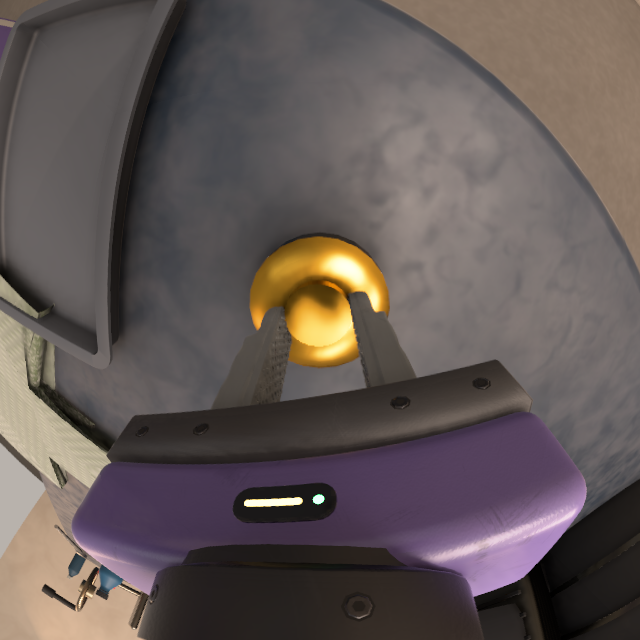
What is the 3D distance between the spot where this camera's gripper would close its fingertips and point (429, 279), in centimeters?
8.7

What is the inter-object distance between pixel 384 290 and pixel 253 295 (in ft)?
0.268

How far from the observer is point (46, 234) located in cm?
20.8

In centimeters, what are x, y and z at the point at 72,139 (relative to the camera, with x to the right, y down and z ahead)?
(-21.8, -15.9, 16.9)

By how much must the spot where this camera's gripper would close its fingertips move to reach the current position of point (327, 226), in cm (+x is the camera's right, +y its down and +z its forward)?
(0.6, -6.2, 1.3)

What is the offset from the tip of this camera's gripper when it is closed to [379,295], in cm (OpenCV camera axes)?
(3.7, -1.3, -0.4)

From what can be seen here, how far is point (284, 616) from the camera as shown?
0.023 metres

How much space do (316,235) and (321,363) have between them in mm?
84

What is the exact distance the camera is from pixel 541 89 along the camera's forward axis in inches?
27.33

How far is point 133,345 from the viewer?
0.842 ft

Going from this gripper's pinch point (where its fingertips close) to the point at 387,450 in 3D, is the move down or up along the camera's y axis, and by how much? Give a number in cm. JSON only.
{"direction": "down", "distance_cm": 2.7}

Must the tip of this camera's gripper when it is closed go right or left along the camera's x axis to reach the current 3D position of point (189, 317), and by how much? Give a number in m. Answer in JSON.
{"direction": "left", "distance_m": 0.109}

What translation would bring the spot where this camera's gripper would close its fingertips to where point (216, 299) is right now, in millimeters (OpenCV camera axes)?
(-81, -14, 43)

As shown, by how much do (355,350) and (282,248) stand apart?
0.262 feet

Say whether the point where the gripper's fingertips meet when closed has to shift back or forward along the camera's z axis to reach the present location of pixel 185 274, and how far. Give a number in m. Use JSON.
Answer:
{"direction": "forward", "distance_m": 0.036}

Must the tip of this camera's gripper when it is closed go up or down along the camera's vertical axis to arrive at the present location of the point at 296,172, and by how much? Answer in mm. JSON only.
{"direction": "up", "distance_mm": 96}

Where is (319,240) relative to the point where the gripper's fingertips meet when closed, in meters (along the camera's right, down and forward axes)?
(0.000, -0.045, -0.013)

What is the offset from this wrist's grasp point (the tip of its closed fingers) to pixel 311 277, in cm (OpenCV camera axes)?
(-0.5, -2.3, -0.9)

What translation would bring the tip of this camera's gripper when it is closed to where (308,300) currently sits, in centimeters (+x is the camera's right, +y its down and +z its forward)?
(-0.6, -1.0, -1.1)

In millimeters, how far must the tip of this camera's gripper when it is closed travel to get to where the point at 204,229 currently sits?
108
